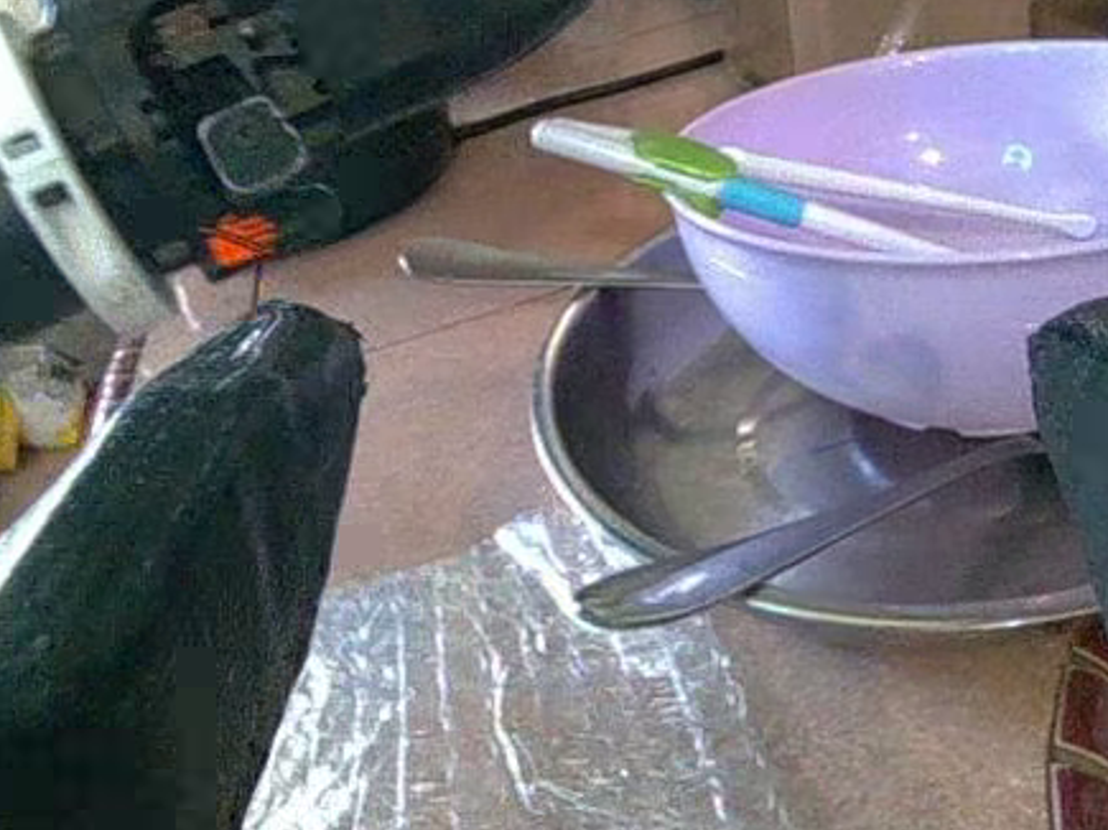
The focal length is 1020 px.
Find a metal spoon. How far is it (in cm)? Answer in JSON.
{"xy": [447, 260], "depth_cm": 28.8}
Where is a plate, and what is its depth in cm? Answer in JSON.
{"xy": [671, 434], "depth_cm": 27.7}
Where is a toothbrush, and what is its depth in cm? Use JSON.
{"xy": [683, 166], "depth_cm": 22.7}
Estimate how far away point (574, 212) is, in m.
0.42
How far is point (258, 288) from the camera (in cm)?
42.9
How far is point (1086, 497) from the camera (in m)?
0.09
